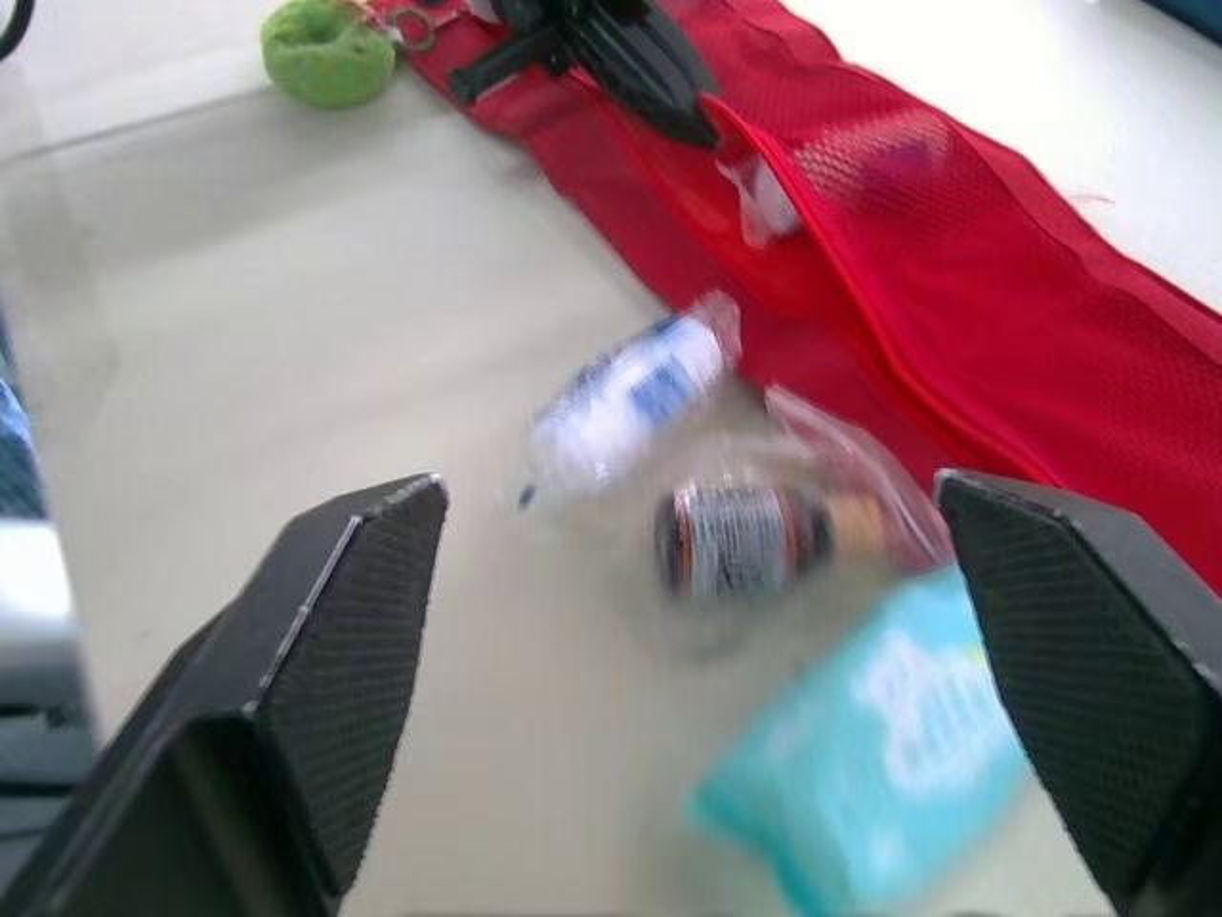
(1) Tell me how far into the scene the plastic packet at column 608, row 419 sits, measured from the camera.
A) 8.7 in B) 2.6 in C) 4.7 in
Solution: A
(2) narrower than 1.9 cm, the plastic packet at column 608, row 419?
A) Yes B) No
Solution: B
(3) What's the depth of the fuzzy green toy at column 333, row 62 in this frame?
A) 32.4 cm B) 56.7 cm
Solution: A
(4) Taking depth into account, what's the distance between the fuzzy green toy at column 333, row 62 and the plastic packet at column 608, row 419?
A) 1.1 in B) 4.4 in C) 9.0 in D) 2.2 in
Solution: C
